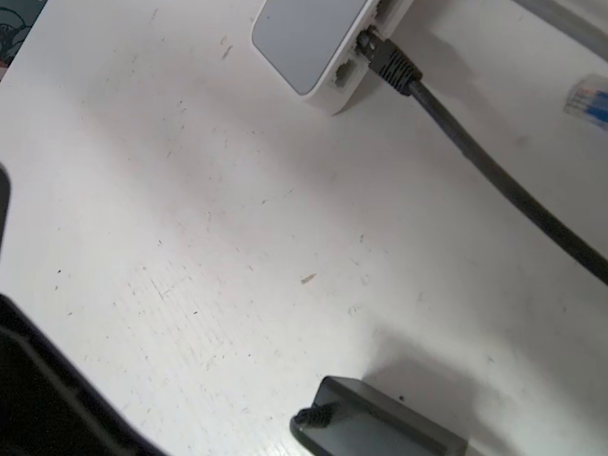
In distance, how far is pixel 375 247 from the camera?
0.691 ft

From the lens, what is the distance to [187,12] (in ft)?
1.102

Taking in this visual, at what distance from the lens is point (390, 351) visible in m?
0.193

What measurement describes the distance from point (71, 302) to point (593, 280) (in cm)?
30.6

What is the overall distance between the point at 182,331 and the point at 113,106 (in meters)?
0.190

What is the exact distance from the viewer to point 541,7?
186 millimetres

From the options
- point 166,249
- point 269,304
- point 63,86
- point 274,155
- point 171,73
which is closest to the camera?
point 269,304

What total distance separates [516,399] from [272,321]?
0.111m

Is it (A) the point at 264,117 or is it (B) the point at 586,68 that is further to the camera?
(A) the point at 264,117

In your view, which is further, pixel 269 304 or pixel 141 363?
pixel 141 363

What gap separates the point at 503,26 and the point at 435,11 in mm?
35

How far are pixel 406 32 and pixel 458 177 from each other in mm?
80

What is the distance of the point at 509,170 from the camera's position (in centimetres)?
19.1

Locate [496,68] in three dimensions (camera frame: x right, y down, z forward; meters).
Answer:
(0.082, -0.064, 0.206)

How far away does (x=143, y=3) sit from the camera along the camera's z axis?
37.2 cm

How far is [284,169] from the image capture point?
0.819 feet

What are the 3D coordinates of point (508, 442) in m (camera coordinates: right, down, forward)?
(0.073, 0.072, 0.163)

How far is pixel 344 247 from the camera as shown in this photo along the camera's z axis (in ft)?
0.717

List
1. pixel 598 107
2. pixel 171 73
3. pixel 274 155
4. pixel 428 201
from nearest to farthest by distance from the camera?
pixel 598 107 < pixel 428 201 < pixel 274 155 < pixel 171 73

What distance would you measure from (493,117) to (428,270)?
0.066 metres

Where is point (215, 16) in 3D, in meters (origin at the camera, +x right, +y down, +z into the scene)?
(-0.061, -0.133, 0.318)

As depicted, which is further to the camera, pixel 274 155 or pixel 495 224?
pixel 274 155

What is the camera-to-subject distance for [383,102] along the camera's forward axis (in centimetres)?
23.1
